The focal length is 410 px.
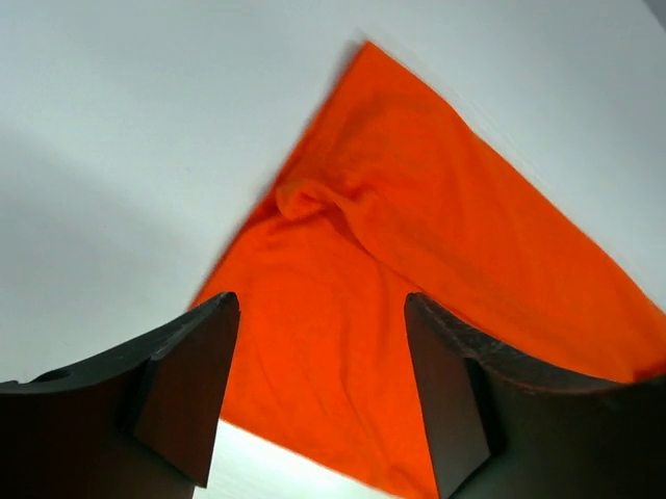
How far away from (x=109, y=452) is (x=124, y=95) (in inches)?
10.35

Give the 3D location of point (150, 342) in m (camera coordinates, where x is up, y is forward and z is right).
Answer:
(-0.020, 0.095, -0.044)

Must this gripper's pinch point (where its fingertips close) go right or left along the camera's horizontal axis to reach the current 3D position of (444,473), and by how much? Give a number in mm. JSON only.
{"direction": "right", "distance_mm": 33}

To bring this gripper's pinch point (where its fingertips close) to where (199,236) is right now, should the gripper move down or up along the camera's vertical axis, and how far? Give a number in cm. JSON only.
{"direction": "up", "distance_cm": 3.0}

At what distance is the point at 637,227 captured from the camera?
38.1cm

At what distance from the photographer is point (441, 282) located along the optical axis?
339mm

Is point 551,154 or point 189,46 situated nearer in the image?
point 189,46

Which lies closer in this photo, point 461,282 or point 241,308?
point 241,308

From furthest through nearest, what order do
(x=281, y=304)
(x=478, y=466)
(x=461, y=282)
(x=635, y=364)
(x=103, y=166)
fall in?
(x=635, y=364), (x=461, y=282), (x=281, y=304), (x=103, y=166), (x=478, y=466)

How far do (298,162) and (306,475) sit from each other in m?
0.259

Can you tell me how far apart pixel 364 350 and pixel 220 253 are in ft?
0.459

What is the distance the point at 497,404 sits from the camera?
2.64 inches

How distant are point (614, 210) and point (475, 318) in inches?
6.63

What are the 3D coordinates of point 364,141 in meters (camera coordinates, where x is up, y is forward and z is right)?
(0.084, 0.302, 0.021)

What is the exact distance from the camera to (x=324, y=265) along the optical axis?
1.034 ft

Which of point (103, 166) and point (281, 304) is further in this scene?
point (281, 304)

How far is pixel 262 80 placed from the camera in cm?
28.4

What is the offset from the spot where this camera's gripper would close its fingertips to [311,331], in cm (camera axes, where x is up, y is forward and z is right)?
(-4.3, 17.1, -1.3)

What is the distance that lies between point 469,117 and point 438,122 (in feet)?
0.104

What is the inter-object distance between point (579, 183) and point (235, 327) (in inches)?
13.43

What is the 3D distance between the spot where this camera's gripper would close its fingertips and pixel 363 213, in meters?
0.167

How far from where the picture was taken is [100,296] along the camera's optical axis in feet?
0.922

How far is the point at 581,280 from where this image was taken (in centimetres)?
37.1

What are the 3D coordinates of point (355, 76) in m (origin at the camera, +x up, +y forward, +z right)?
(0.130, 0.294, 0.014)

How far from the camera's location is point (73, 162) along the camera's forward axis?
10.42 inches

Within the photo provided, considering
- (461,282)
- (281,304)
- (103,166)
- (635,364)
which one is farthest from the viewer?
(635,364)

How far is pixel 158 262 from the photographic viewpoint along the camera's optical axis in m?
0.287
